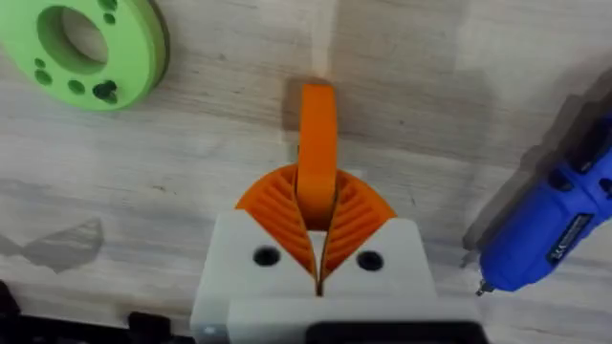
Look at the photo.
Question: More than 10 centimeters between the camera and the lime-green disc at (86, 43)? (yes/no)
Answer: yes

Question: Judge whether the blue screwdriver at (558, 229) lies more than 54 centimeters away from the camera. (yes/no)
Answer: no

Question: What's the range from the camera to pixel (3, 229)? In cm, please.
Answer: 32.1 centimeters

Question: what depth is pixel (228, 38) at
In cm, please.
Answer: 21.0 centimeters

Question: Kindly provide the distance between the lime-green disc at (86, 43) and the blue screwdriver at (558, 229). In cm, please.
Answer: 32.7 centimeters

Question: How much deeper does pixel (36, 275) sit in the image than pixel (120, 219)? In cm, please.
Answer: 5.7 centimeters

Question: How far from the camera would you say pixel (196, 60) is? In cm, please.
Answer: 21.9 centimeters

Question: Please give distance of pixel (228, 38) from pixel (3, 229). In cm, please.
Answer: 29.1 centimeters

